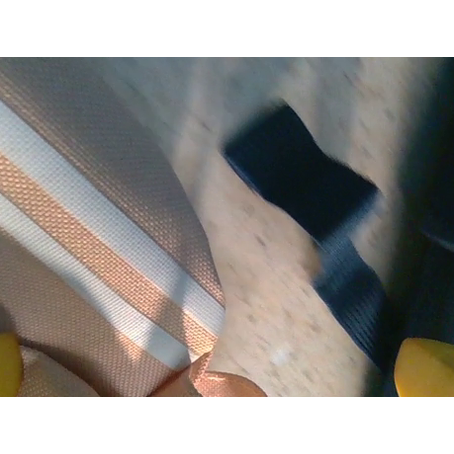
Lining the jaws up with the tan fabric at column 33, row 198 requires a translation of 37 mm left and 40 mm up.
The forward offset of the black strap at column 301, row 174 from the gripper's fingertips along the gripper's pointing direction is 39 mm.
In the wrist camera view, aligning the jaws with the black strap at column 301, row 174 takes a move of 27 mm right and 33 mm up.
